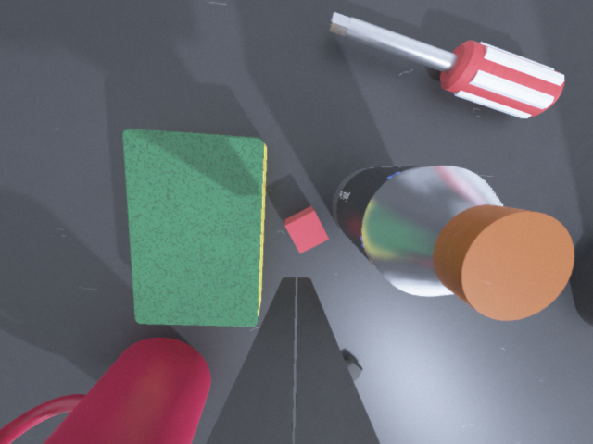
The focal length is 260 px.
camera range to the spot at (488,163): 7.0 in
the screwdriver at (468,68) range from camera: 5.6 in
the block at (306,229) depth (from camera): 6.3 in
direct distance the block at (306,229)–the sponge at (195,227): 2.6 in
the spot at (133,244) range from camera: 5.8 in
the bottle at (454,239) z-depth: 2.8 in
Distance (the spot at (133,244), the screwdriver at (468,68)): 8.3 in
